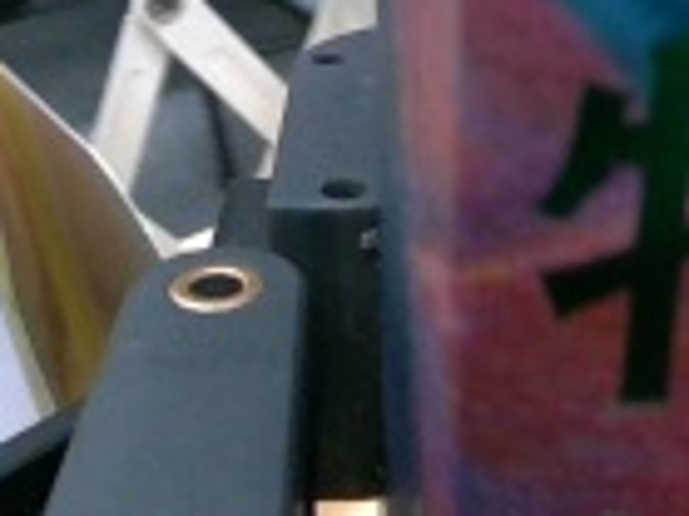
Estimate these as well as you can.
How far away does the point at <240, 96> sit from the point where this was shot? I need it in meters.
=> 0.288 m.
How far away does the point at <161, 468> sit from the point where this was shot? I need it in meters.
=> 0.061 m.
How far away does the point at <240, 7> sit from the point where this was shot? I need it in meters.
=> 1.868 m.
How far away does the point at <641, 384> sit from the point where this was shot? I need it in meters.
=> 0.049 m.
How far away does the point at <7, 498> sit from the point where this was shot? I need it in meters.
=> 0.073 m.
How far away does the point at <96, 27> sit from the point where this was shot? I need it in meters.
=> 1.990 m.
What's the depth to the point at <205, 329>? I need it in meters.
=> 0.073 m.
